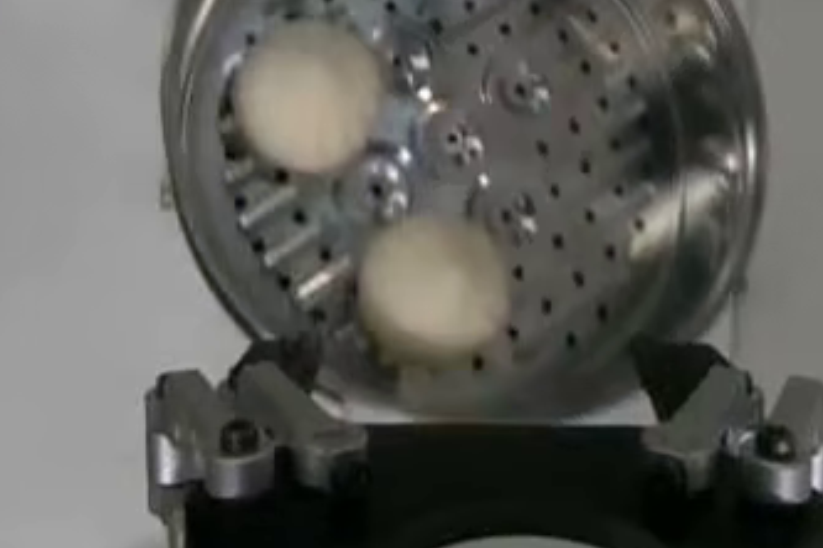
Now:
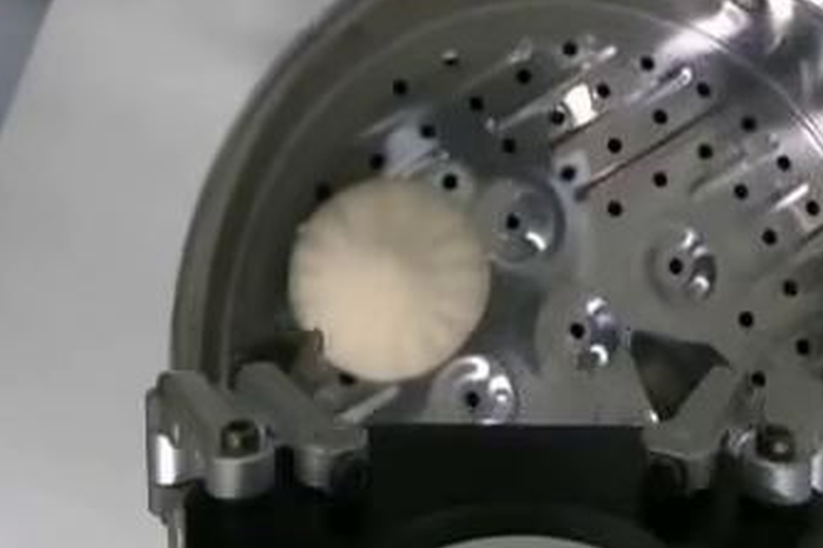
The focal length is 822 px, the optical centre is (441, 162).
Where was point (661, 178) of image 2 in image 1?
[505, 28]
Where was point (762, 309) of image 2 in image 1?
[584, 118]
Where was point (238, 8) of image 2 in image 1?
out of view
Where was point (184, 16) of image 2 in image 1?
out of view
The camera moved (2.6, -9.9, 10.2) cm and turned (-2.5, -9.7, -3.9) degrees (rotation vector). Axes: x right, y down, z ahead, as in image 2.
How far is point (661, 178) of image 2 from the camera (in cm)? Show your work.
In image 1: (505, 28)
Lens distortion: small
Without the rotation = (505, 28) rotated by (2.5, 9.7, 3.9) degrees = (660, -4)
Parallax in y = -4 - 178 = -182 px
Pixels from centre = -4 - 162 = -166 px
Depth = (focal length * move down - pixels from centre * move ahead) / parallax = (822 * (-9.9) - (-166) * 10.2) / (-182) = (-8137.8 - (-1693.2)) / (-182) = -6444.6 / (-182) = 35.4 cm
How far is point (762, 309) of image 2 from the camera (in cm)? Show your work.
In image 1: (584, 118)
Lens distortion: small
Without the rotation = (584, 118) rotated by (2.5, 9.7, 3.9) degrees = (738, 94)
Parallax in y = 94 - 309 = -215 px
Pixels from centre = 94 - 162 = -68 px
Depth = (focal length * move down - pixels from centre * move ahead) / parallax = (822 * (-9.9) - (-68) * 10.2) / (-215) = (-8137.8 - (-693.6)) / (-215) = -7444.2 / (-215) = 34.6 cm
